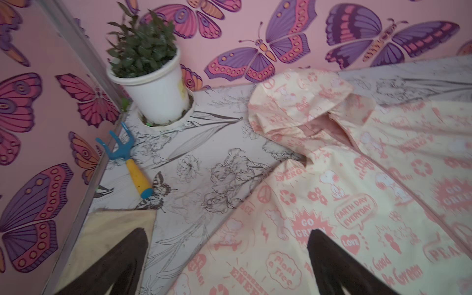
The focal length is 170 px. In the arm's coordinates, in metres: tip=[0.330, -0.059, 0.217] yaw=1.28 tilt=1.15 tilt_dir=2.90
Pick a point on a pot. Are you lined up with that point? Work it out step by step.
Pot: at (156, 90)
Where the gripper would land if lowered vertically: (242, 269)
Error right in the image ≈ -0.170 m
Error up in the image ≈ 0.293 m
Image right, in the arm's axes = (cos(yaw), sin(yaw)) = (cos(1.28), sin(1.28)) = (0.287, 0.958)
Image up, in the arm's axes = (-sin(yaw), cos(yaw)) = (-0.958, 0.287)
Move = error right × image right + error up × image up = -0.170 × (0.287, 0.958) + 0.293 × (-0.958, 0.287) = (-0.329, -0.079) m
New position = tip + move = (0.330, -0.059) + (-0.329, -0.079) = (0.001, -0.138) m
Length of the move = √((-0.329)² + (-0.079)²) = 0.338 m
Lined up (within 0.02 m)? 0.338 ≥ 0.02, so no
